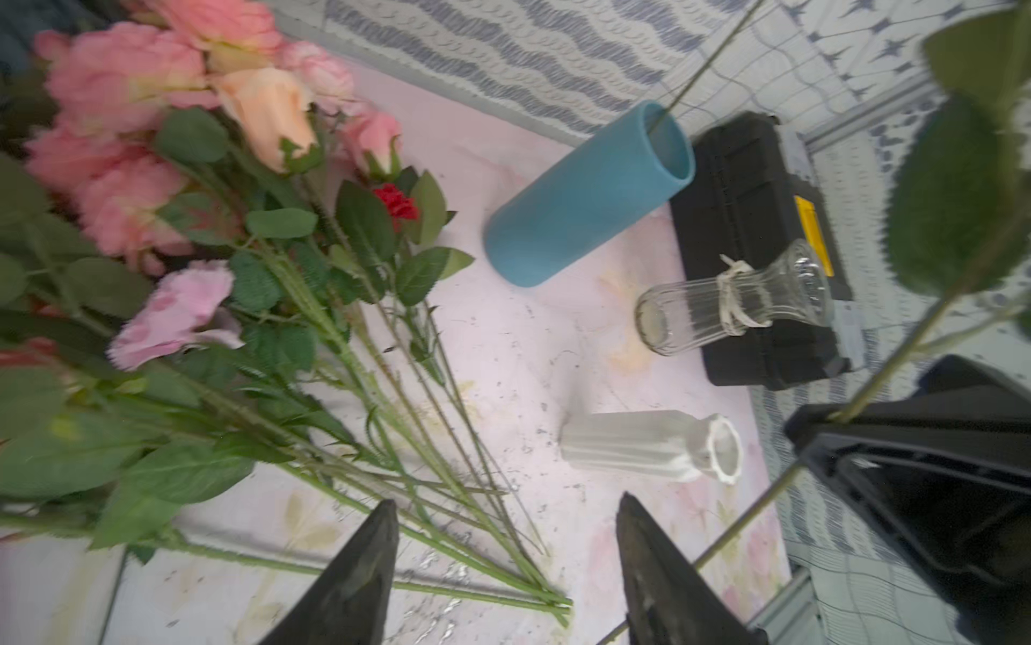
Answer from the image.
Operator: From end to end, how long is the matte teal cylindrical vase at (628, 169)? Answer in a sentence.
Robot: Lengthwise, the matte teal cylindrical vase at (628, 169) comes in at around 21.8 centimetres.
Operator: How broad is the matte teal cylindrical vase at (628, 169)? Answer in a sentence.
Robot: Side to side, the width of the matte teal cylindrical vase at (628, 169) is about 8.0 centimetres.
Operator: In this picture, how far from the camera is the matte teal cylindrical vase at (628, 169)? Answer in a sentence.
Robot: The camera is separated from the matte teal cylindrical vase at (628, 169) by 27.8 centimetres.
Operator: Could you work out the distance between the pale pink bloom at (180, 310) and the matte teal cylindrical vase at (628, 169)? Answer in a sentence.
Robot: The estimated distance from the matte teal cylindrical vase at (628, 169) to the pale pink bloom at (180, 310) is 29.8 centimetres.
